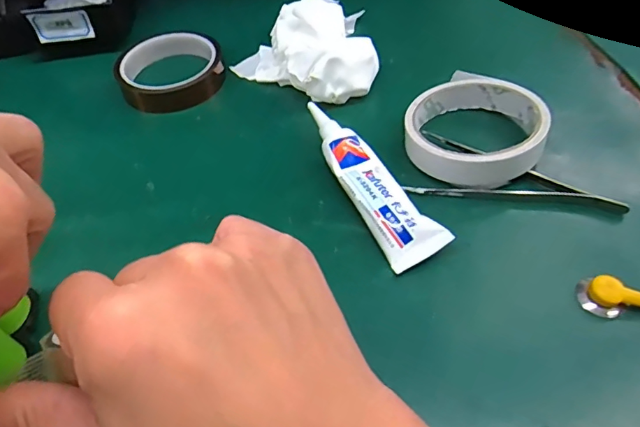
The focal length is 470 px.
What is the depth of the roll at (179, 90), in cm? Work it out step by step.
Edges: (113, 71), (224, 71)
True size ≈ 9.6 cm
Size in the image = 224 - 113 = 111 px
Distance = focal length · true size / size in the image = 470 · 9.6 / 111 = 40.6 cm
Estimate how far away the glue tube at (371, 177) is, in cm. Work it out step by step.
Edges: (307, 105), (441, 249)
True size ≈ 12.9 cm
Size in the image = √((441 - 307)² + (249 - 105)²) = 197 px
Distance = focal length · true size / size in the image = 470 · 12.9 / 197 = 30.8 cm
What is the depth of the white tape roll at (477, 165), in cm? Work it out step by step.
Edges: (404, 129), (550, 129)
True size ≈ 9.9 cm
Size in the image = 550 - 404 = 146 px
Distance = focal length · true size / size in the image = 470 · 9.9 / 146 = 31.9 cm
